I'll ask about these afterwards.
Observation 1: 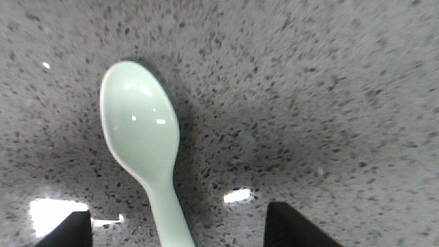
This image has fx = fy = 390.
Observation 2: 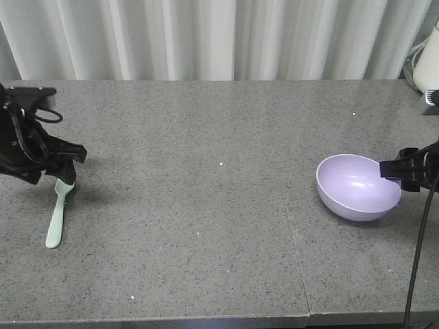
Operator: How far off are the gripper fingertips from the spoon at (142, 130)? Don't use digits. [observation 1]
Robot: seven centimetres
